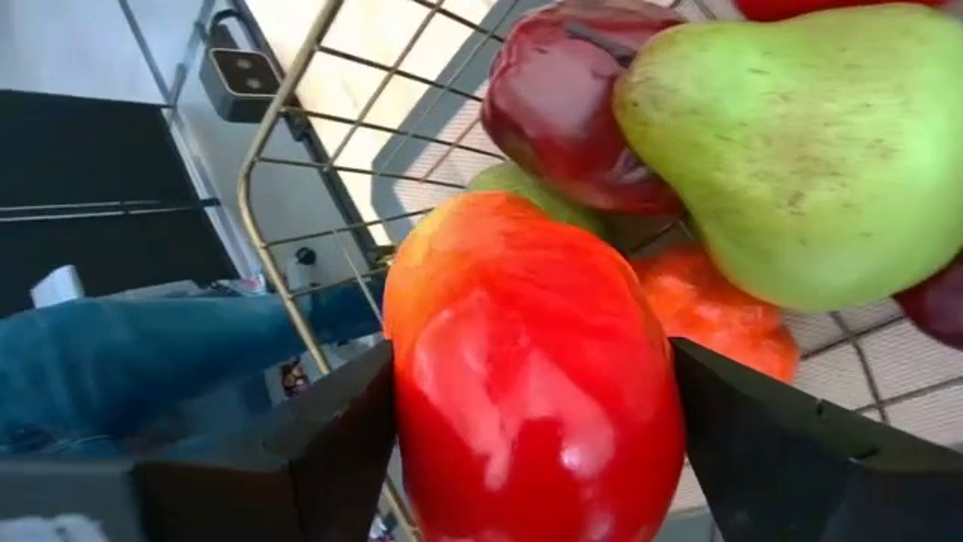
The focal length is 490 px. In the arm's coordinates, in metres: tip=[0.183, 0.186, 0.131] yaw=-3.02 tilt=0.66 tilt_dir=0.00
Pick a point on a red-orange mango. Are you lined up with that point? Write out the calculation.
Red-orange mango: at (536, 375)
Where the gripper would land, going straight down: (530, 356)
Gap right in the image ≈ 0.019 m
Gap up in the image ≈ 0.013 m, after correcting for the viewing angle (in raw pixels, the point is below the landing spot)
Image right, in the arm's axes = (cos(yaw), sin(yaw)) = (cos(-3.02), sin(-3.02)) = (-0.993, -0.121)
Image up, in the arm's axes = (-sin(yaw), cos(yaw)) = (0.121, -0.993)
Move = gap right × image right + gap up × image up = 0.019 × (-0.993, -0.121) + 0.013 × (0.121, -0.993) = (-0.017, -0.015) m
Goal = tip + move = (0.183, 0.186) + (-0.017, -0.015) = (0.166, 0.171) m
Length of the move = √((-0.017)² + (-0.015)²) = 0.023 m
Lined up (within 0.02 m)? 0.023 ≥ 0.02, so no
